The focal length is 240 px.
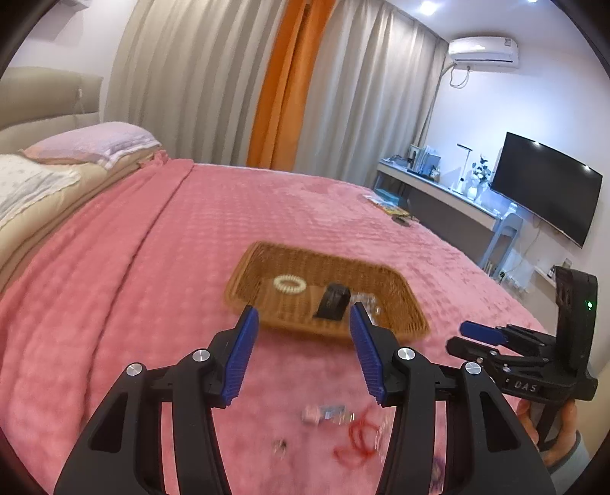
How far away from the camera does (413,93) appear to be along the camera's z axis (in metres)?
1.89

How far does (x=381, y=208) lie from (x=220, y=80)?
1.58m

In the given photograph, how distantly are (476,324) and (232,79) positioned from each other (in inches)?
81.46

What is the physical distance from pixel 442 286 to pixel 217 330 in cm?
54.3

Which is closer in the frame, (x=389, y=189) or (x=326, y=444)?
(x=326, y=444)

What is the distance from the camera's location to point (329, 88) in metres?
1.70

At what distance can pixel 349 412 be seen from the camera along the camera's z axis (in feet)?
0.74

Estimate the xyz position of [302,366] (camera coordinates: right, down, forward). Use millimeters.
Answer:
(-3, 148, 278)

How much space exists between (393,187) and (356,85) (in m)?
1.15

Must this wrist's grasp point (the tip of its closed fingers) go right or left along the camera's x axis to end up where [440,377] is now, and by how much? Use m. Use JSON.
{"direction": "right", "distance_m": 0.051}

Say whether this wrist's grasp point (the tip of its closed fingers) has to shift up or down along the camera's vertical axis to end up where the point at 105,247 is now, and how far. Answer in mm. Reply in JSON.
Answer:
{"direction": "up", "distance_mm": 44}

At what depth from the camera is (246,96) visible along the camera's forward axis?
156.2 centimetres

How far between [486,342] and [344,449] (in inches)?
7.63

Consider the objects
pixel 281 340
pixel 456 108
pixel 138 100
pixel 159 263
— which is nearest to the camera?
pixel 281 340

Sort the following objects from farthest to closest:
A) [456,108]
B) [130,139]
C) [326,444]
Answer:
[456,108] > [130,139] > [326,444]

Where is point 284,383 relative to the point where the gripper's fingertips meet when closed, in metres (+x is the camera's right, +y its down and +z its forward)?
(-0.024, 0.123, 0.119)

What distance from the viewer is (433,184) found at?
1.54m

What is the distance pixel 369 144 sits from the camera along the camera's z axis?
206.7cm

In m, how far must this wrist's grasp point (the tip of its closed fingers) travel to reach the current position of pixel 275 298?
0.25

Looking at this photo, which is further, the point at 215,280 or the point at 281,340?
the point at 215,280

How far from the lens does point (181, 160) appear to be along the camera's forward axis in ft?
3.47

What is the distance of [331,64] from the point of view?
1.59m

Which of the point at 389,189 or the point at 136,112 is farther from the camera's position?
the point at 389,189

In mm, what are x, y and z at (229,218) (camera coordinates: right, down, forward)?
(-207, -92, 620)

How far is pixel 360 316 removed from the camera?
11.1 centimetres

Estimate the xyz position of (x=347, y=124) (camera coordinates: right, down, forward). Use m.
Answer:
(0.403, -1.204, 1.953)

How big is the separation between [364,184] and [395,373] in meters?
2.41
